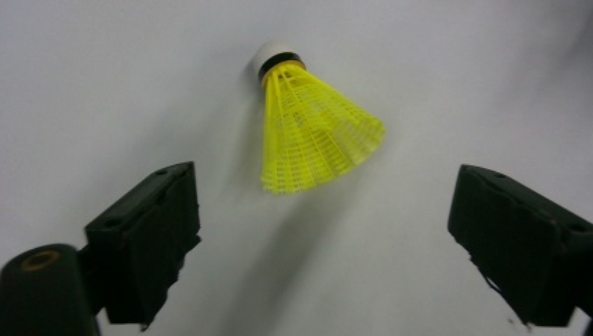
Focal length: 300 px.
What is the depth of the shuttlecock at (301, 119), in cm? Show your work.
Physical span ≈ 5.9 cm
Edges: (261, 170), (328, 86)
Apparent span = √((328 - 261)² + (170 - 86)²) = 107 px
Distance from the camera = focal length × physical span / apparent span = 300 × 5.9 / 107 = 16.5 cm
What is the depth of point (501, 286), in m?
0.07
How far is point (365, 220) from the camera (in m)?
0.17
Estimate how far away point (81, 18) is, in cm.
18.1
